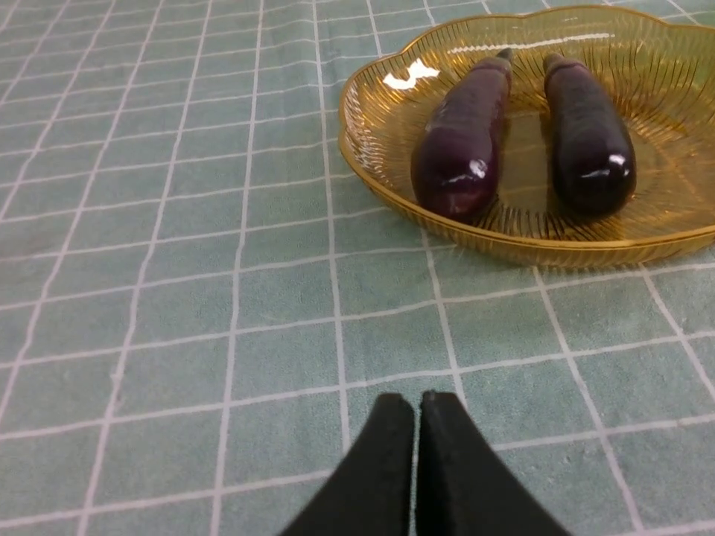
The depth of the spot at column 139, row 34 is 59.9 centimeters.
The Euclidean distance from the spot at column 613, row 187 to the spot at column 518, row 327 measures 7.9 centimeters.
The distance between the camera and the spot at column 518, row 327 comes out to 29.0 centimeters.
